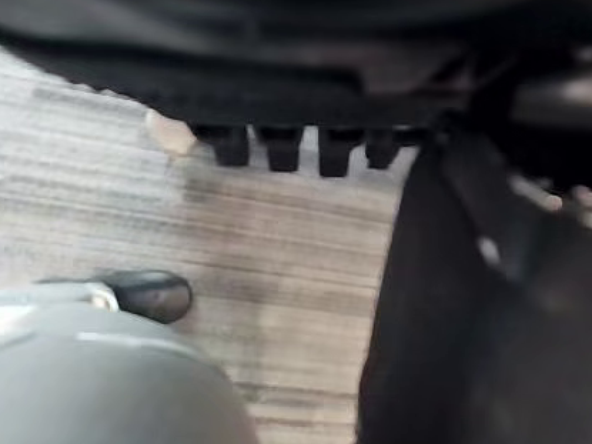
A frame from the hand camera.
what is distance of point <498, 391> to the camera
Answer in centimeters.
approximately 5.0 centimeters
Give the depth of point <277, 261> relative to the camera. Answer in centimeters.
approximately 57.1 centimeters
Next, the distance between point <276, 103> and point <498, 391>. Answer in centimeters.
approximately 4.9 centimeters
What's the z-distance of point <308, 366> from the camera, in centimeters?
approximately 57.4 centimeters
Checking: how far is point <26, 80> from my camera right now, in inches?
approximately 20.5 inches
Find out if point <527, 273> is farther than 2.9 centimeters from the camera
yes
